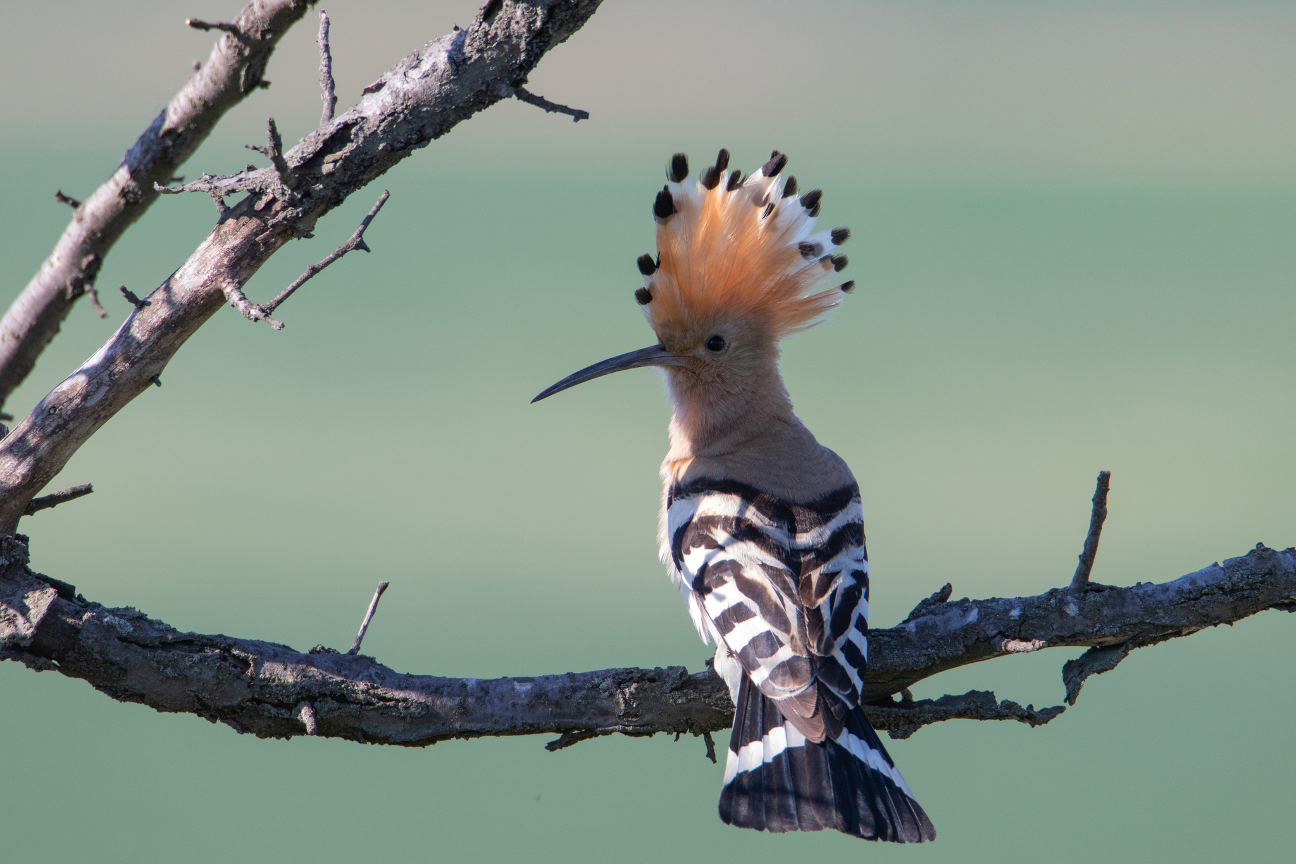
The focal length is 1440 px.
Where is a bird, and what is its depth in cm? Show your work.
Position in the image: (765, 502)
Endpoints: (718, 154), (822, 828)
Apparent span = √((822 − 718)² + (828 − 154)²) = 682 px
True span ≈ 25.0 cm
Distance from the camera = focal length × true span / apparent span = 1440 × 25.0 / 682 = 52.8 cm
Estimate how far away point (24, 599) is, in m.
0.434
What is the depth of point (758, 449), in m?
0.565
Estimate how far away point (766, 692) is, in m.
0.459
